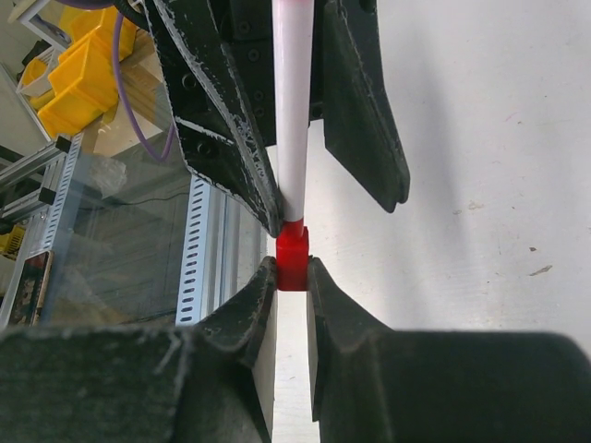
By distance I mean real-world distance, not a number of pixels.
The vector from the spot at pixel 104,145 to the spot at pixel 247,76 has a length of 62.6 cm.
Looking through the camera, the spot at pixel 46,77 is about 210.1 cm away.
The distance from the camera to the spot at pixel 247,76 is 16.5 cm.
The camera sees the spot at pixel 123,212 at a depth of 56.8 cm.
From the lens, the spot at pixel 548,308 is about 24.1 cm away.
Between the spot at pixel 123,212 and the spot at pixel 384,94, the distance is 53.3 cm.
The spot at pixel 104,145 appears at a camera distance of 68.2 cm.
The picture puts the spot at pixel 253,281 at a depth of 11.5 cm.
